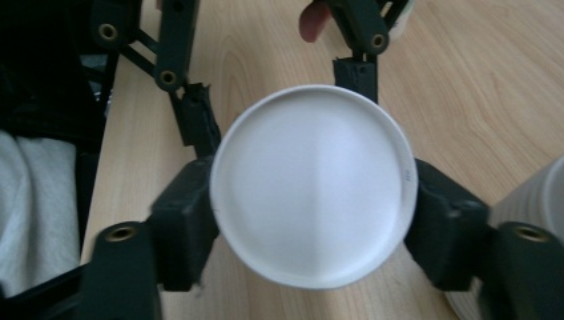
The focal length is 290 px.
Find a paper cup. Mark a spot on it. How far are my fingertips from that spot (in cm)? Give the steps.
Where the fingertips would meet: at (304, 176), depth ~ 11.2 cm
Paper cup: at (314, 180), depth ~ 8.0 cm
Ahead = object depth - fingertip depth = 8.0 - 11.2 = -3.2 cm
Right of the fingertips ~ 0.0 cm
Down from the fingertips ~ -0.1 cm
Distance = sqrt(ahead**2 + right**2 + down**2) = sqrt((-3.2)**2 + 0.0**2 + (-0.1)**2) = 3.2 cm
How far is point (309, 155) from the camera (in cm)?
8.0
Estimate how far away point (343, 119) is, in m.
0.080
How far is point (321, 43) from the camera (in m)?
0.297
